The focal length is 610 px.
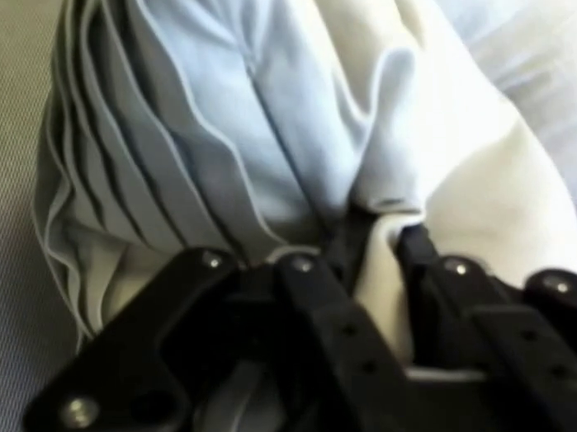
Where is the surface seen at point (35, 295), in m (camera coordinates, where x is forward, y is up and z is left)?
(0.246, -0.033, 0.105)

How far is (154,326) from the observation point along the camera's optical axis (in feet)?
0.341

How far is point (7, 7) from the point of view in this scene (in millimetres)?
299

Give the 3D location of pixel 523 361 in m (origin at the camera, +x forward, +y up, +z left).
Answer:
(0.094, -0.022, -0.035)

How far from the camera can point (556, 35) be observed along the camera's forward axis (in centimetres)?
37.6

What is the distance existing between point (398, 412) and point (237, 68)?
0.274 ft

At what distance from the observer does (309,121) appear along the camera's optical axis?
0.139 m

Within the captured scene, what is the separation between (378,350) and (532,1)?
346mm

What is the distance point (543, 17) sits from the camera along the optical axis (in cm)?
37.6

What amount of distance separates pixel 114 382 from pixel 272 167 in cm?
6.9

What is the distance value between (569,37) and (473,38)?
62mm

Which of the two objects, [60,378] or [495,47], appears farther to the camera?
[495,47]

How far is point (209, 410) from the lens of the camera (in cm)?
10.8

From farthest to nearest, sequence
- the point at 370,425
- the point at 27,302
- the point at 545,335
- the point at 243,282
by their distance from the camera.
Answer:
the point at 27,302 → the point at 243,282 → the point at 545,335 → the point at 370,425

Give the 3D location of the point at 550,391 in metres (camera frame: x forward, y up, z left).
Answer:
(0.086, -0.024, -0.036)

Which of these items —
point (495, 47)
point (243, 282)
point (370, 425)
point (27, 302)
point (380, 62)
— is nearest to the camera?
point (370, 425)

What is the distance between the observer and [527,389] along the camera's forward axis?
0.288ft

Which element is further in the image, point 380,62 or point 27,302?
point 27,302

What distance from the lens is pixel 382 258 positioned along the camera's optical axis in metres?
0.135

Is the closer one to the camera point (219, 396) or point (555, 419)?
point (555, 419)

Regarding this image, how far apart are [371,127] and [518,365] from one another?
70 millimetres

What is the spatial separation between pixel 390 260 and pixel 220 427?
5.1 cm

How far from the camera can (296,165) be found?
14.5cm
